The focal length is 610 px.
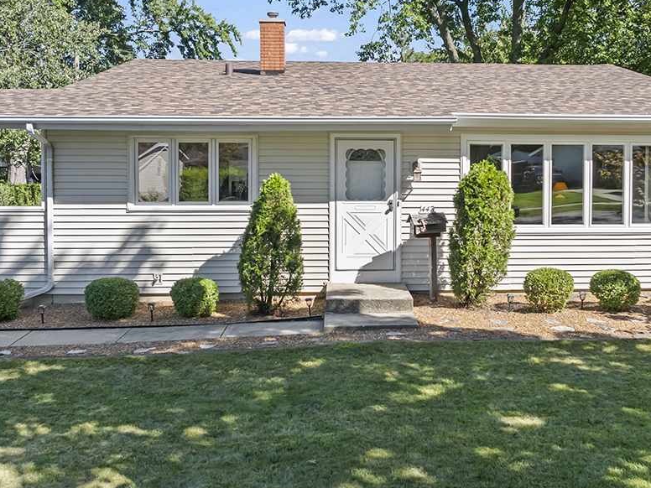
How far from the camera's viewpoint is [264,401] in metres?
5.62

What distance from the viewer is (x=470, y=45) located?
2471 cm

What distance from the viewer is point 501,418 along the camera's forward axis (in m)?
5.07

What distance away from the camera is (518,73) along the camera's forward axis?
1196cm

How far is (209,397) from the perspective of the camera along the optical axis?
578 cm

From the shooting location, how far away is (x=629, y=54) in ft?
56.1

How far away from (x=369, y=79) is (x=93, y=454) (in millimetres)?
8800

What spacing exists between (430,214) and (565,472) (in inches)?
201

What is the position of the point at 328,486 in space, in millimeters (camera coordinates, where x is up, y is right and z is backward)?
(-1585, 32, -4144)

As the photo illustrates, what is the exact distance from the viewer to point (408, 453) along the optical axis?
453 cm

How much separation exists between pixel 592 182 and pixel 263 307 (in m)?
5.54

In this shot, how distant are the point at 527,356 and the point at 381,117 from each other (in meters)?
4.07

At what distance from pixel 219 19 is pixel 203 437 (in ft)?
90.9

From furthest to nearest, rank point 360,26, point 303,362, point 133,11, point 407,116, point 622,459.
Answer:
1. point 133,11
2. point 360,26
3. point 407,116
4. point 303,362
5. point 622,459

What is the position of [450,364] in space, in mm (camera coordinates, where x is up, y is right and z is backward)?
(-1260, 1323, -6420)

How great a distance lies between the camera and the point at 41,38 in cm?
2017

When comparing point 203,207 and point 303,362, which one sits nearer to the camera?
point 303,362

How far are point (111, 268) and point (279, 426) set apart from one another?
5.74m

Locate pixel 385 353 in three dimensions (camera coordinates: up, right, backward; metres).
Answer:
(-1.20, 0.68, -6.82)

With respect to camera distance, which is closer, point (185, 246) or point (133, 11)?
point (185, 246)

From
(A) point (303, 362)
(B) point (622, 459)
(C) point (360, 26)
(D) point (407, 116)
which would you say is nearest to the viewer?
(B) point (622, 459)

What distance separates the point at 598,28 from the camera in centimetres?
1804

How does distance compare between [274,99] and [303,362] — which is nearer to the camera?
[303,362]
